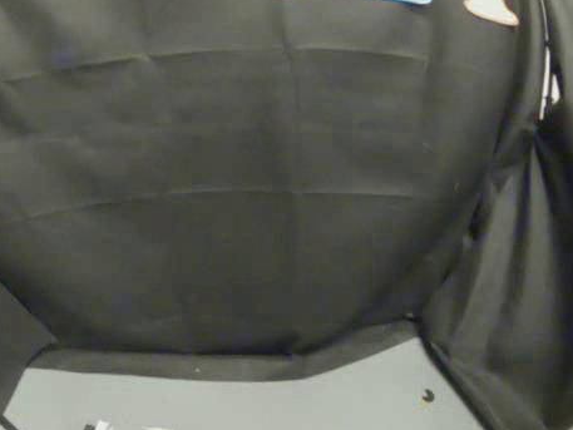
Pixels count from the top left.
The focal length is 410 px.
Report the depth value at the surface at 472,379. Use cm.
109.2

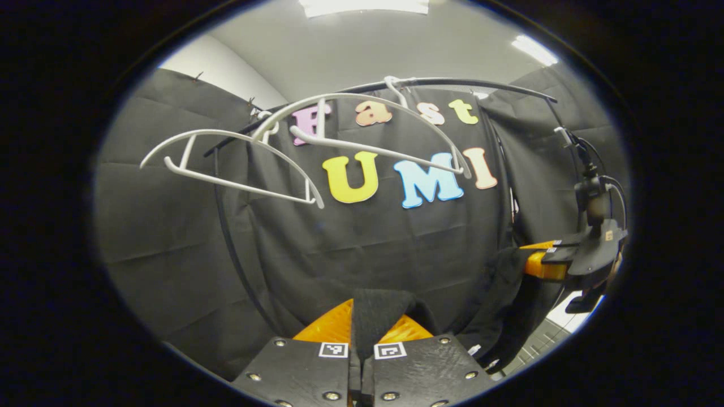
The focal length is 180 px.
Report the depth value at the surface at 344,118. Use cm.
104.4

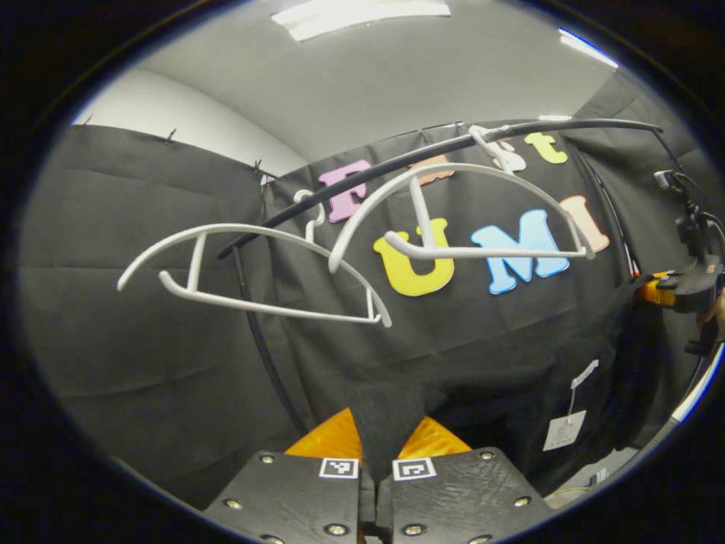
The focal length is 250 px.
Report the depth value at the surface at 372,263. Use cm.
100.9

